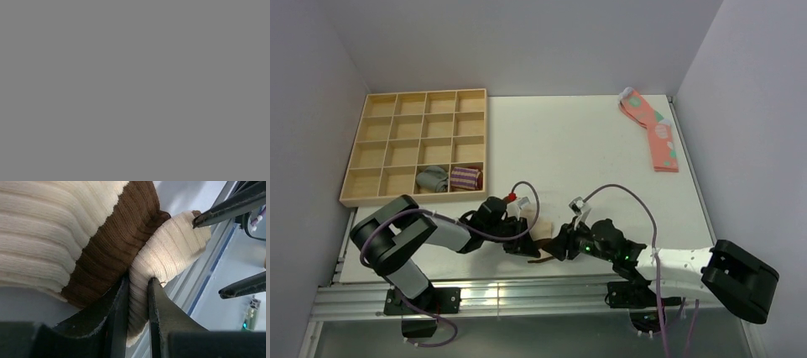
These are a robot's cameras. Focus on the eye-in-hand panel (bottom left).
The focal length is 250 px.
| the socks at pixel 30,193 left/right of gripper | left |
